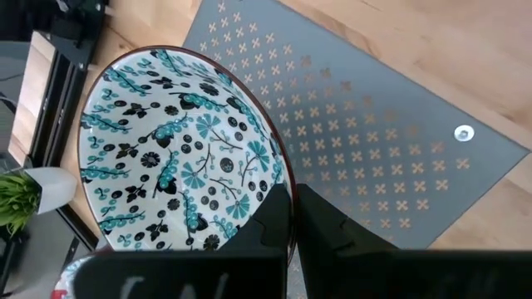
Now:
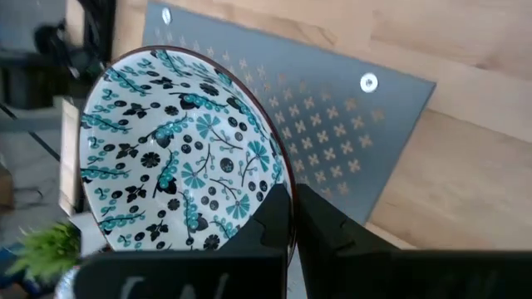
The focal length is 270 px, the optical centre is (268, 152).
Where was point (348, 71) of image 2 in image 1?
[444, 116]
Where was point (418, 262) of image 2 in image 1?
on the gripper
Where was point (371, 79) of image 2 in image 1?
[467, 130]
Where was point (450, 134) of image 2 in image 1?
hidden
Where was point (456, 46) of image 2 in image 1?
[492, 93]
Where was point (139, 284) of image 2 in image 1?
on the gripper
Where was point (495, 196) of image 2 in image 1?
[486, 231]
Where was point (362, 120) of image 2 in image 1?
[443, 165]
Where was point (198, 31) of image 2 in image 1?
[278, 23]
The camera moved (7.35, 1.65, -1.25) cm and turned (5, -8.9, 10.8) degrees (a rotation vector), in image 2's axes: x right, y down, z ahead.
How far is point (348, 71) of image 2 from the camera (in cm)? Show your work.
Match in image 1: (444, 116)
Lens distortion: small
With the camera's turn undone = (444, 116) rotated by (-5, 8.9, -10.8) degrees = (498, 97)
Shift in x = 498 - 348 = 150 px
Pixels from centre = 498 - 268 = 230 px
Depth = (focal length · move right - pixels from centre · move ahead) / shift = (270 · 7.35 - 230 · (-1.25)) / 150 = (1984.5 - (-287.5)) / 150 = 2272 / 150 = 15.1 cm
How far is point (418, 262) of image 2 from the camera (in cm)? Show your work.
Match in image 1: it moves with the camera, so can't triangulate
Depth by eye ≈ 3.4 cm
